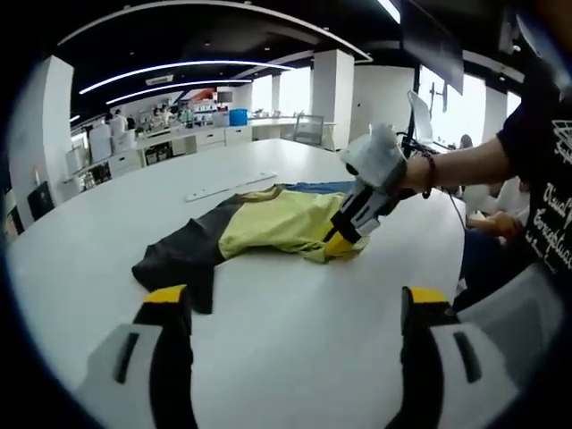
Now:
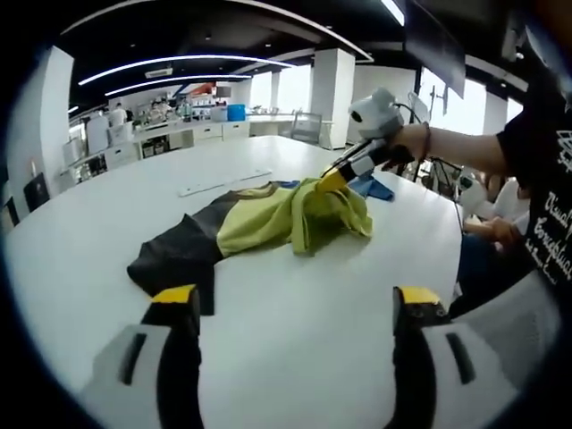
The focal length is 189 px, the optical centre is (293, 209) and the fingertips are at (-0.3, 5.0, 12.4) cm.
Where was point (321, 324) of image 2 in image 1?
[326, 323]
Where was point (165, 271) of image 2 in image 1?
[168, 272]
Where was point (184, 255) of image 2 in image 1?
[187, 257]
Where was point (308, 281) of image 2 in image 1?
[313, 281]
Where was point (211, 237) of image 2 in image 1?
[214, 240]
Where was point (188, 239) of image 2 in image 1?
[191, 241]
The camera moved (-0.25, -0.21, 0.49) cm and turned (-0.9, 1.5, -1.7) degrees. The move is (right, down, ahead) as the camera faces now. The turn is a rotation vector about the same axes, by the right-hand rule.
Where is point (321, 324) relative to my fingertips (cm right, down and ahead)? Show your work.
Same point in image 1: (326, 323)
Lens distortion: too large to triangulate
Depth ≈ 18.7 cm
Right of the camera ≈ 3.2 cm
Down from the camera ≈ 13.3 cm
From the fingertips = (right, down, depth) - fingertips = (3.2, 13.3, 18.7) - (-0.3, 5.0, 12.4) = (3.5, 8.3, 6.3) cm
Between the fingers? no
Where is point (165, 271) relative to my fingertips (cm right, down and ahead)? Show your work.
Same point in image 1: (168, 272)
Lens distortion: too large to triangulate
Depth ≈ 21.2 cm
Right of the camera ≈ -18.1 cm
Down from the camera ≈ 8.7 cm
From the fingertips = (right, down, depth) - fingertips = (-18.1, 8.7, 21.2) - (-0.3, 5.0, 12.4) = (-17.8, 3.7, 8.8) cm
Between the fingers? no
